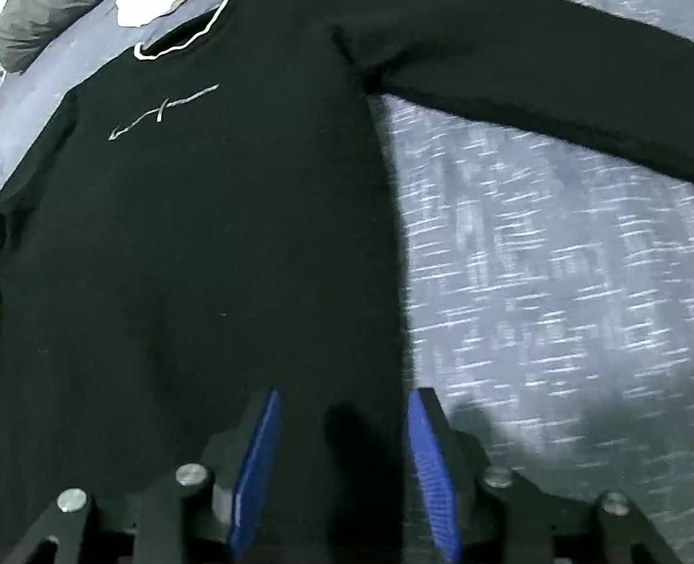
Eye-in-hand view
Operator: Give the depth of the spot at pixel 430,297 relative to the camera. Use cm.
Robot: 17.0 centimetres.
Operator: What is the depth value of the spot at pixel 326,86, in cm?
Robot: 22.5 centimetres.
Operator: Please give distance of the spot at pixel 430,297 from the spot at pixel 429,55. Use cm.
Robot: 14.9 centimetres.
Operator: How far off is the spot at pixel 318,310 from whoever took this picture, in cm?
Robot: 18.1 centimetres.
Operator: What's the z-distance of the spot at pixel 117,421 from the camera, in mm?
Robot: 198 millimetres.
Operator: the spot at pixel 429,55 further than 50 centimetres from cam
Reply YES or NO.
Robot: NO.
